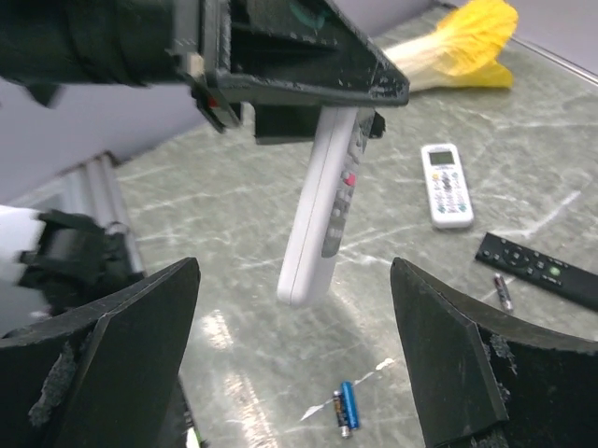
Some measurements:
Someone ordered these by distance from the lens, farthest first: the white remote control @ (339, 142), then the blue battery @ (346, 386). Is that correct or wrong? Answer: wrong
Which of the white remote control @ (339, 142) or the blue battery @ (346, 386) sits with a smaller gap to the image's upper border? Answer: the white remote control
